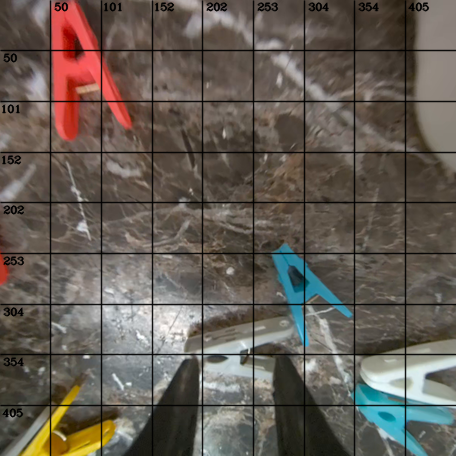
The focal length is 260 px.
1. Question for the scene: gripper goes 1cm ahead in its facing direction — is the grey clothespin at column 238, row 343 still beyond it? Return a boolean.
true
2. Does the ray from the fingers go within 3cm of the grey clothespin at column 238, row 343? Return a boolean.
true
